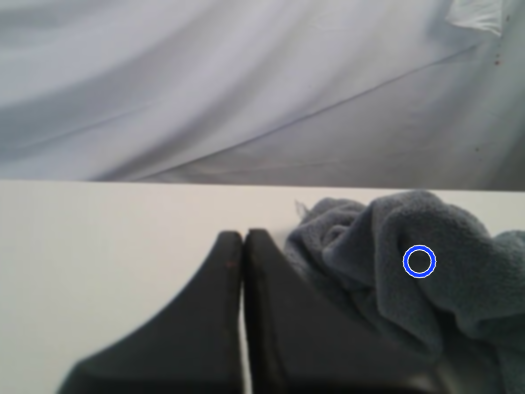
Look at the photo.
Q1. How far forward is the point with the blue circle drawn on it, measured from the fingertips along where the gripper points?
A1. approx. 0.095 meters

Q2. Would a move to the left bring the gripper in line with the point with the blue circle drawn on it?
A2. nope

